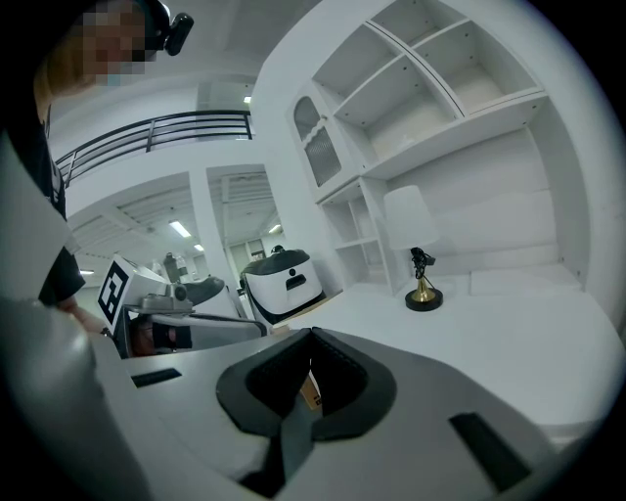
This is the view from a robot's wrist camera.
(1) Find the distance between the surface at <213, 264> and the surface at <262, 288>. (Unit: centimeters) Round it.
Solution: about 81 cm
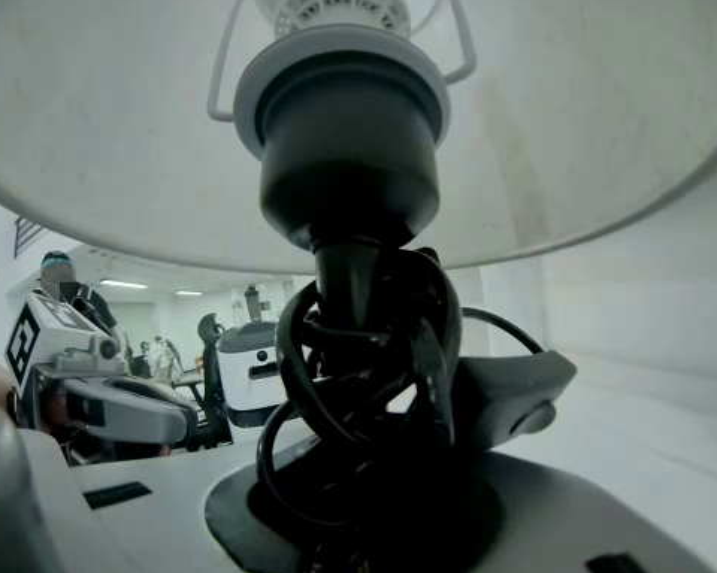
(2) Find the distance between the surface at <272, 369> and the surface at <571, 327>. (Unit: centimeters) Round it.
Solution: about 120 cm
